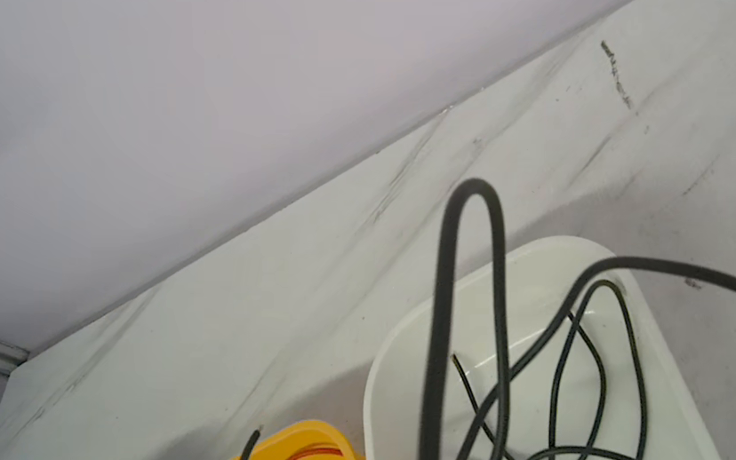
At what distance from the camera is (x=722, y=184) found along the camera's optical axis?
32.9 centimetres

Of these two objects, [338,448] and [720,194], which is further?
[338,448]

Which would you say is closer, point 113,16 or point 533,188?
point 533,188

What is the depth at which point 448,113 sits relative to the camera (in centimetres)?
51.3

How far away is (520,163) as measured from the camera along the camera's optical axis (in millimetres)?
435

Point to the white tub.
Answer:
[548,247]

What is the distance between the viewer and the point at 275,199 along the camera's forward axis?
64.8 centimetres

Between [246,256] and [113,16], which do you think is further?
[246,256]

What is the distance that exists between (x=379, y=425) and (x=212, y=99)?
327mm

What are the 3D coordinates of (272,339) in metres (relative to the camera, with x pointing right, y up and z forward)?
(-0.079, -0.085, 0.531)

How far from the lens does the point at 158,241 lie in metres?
0.705

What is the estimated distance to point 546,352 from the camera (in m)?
0.353

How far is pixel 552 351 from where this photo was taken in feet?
1.149

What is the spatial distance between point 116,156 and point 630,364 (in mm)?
497

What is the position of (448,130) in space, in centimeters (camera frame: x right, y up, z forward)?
(7.0, 8.1, 50.3)

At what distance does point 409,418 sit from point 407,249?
0.475 feet

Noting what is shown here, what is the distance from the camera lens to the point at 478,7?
46.8 centimetres

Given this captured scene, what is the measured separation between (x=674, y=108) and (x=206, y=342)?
449mm
